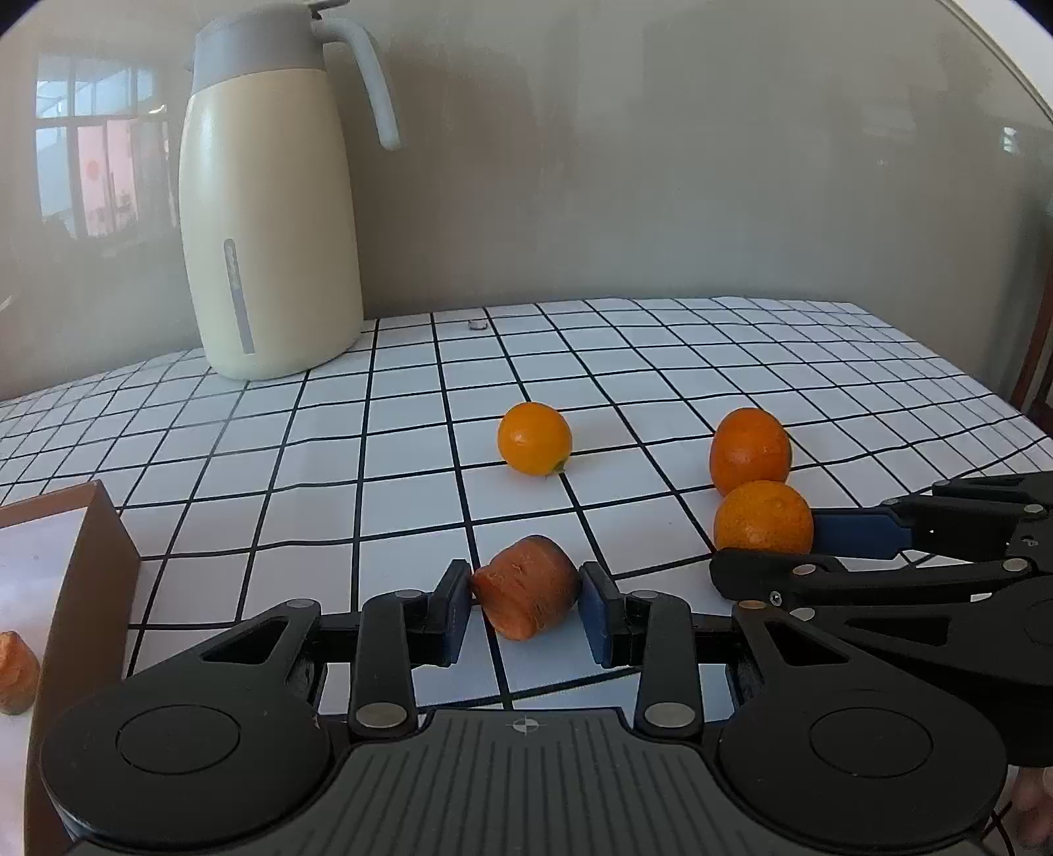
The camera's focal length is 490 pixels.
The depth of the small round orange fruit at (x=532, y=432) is 21.6 centimeters.
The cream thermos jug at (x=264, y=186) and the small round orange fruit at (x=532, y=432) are 23.3 centimeters apart.
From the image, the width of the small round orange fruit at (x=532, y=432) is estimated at 3.3 centimeters.
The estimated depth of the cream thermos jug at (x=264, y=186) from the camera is 24.4 centimeters.
